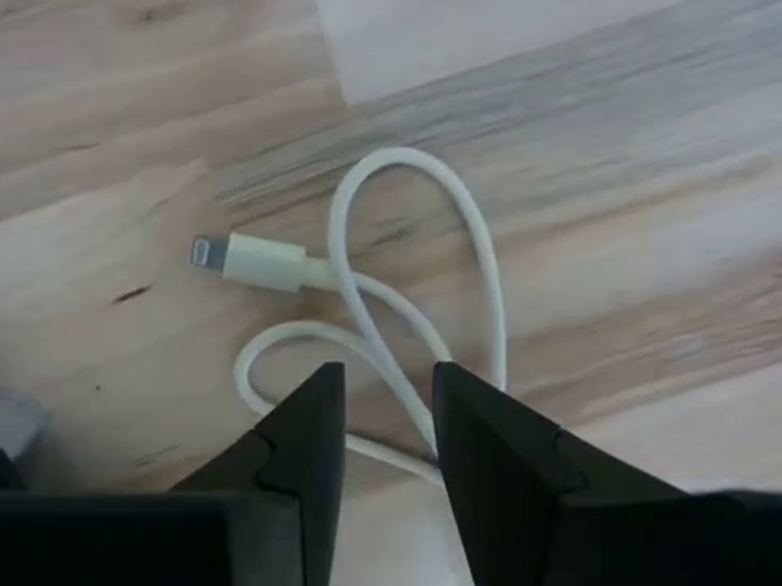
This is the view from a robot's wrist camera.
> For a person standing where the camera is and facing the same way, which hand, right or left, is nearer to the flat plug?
left
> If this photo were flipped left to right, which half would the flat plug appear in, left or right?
right
